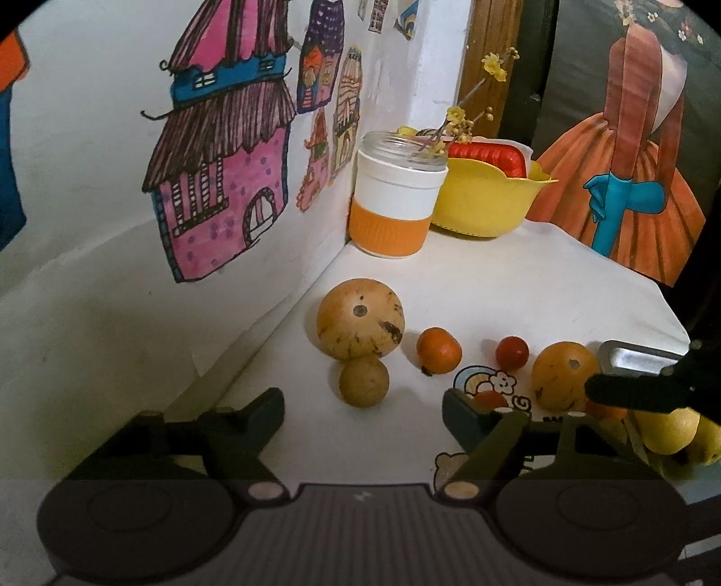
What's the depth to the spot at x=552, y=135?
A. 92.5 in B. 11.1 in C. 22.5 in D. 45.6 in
C. 22.5 in

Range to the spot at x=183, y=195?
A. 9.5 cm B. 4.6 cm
A. 9.5 cm

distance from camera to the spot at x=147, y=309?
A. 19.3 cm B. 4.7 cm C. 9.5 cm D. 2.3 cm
C. 9.5 cm

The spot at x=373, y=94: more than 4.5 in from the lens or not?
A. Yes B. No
A. Yes

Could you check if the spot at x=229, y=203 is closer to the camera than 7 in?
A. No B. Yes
B. Yes

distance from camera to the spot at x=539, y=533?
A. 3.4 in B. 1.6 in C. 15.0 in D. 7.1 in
B. 1.6 in

